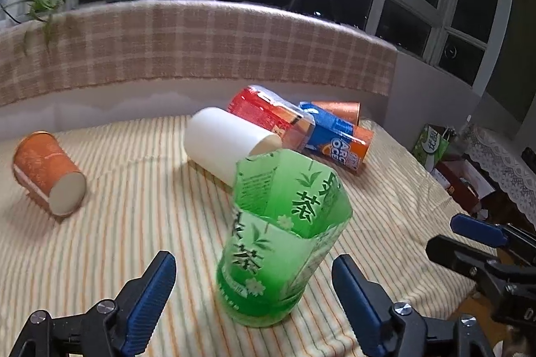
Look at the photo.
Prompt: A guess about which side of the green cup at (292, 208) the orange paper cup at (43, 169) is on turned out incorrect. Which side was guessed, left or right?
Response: right

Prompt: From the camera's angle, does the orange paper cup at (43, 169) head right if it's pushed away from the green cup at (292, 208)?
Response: no

